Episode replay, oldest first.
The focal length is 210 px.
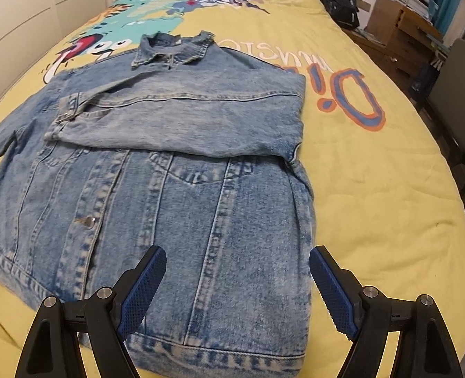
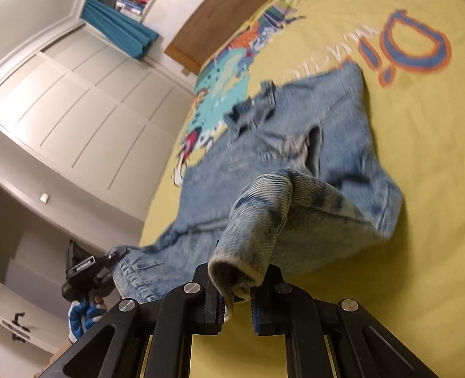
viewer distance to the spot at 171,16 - 138 centimeters
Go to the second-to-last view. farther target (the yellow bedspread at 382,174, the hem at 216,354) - the yellow bedspread
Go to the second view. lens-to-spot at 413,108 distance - 17 centimeters
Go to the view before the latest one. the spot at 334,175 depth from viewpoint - 25 centimeters
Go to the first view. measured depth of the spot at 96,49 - 43 centimeters
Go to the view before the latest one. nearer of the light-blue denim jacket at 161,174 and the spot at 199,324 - the spot at 199,324
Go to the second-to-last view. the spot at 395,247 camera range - 21 centimeters
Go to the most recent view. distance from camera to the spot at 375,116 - 22 centimeters
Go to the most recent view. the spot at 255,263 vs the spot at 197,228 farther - the spot at 197,228
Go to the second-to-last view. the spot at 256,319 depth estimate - 16 centimeters
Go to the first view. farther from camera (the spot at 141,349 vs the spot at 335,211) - the spot at 335,211
